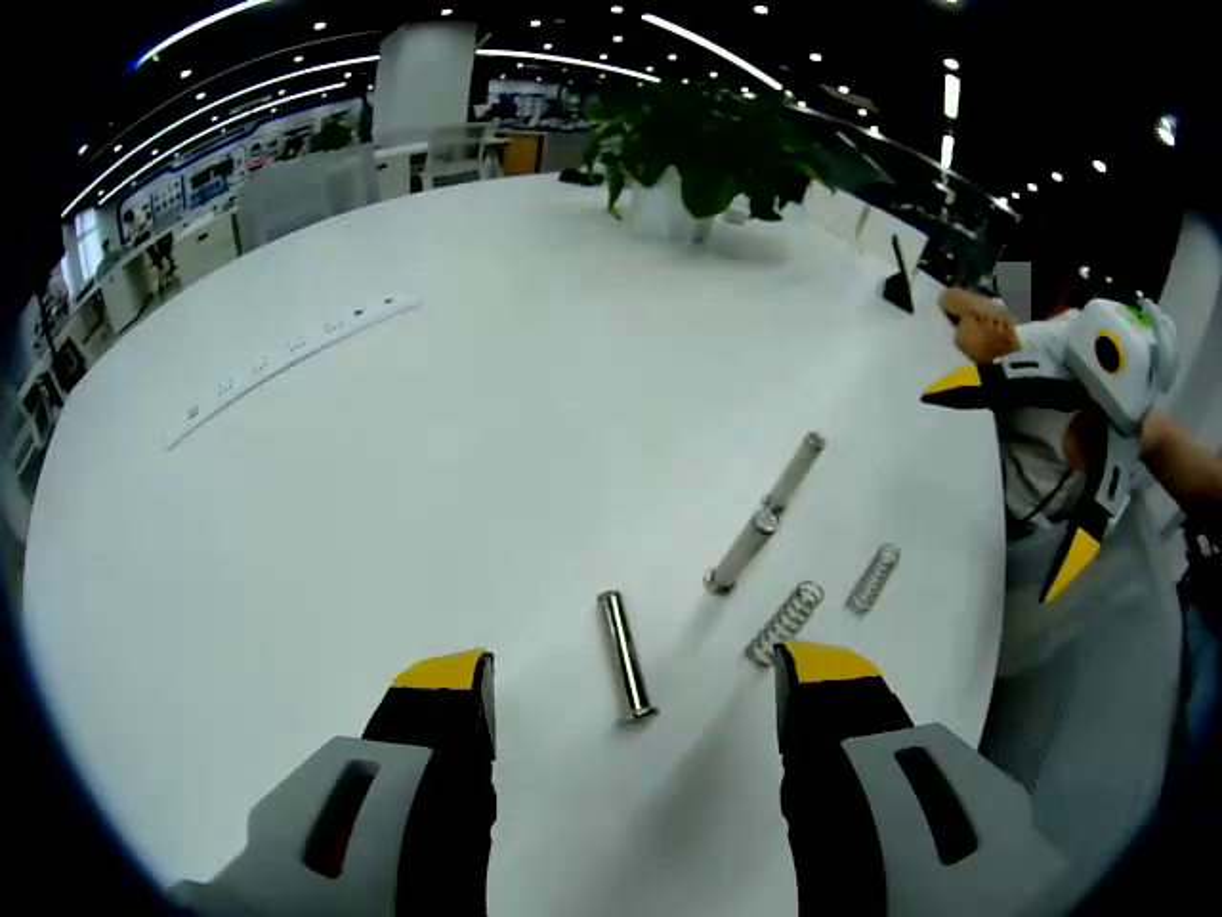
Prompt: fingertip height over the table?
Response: about 5.8 centimetres

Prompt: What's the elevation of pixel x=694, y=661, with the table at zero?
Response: about 0.0 centimetres

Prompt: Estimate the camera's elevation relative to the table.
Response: about 18.1 centimetres

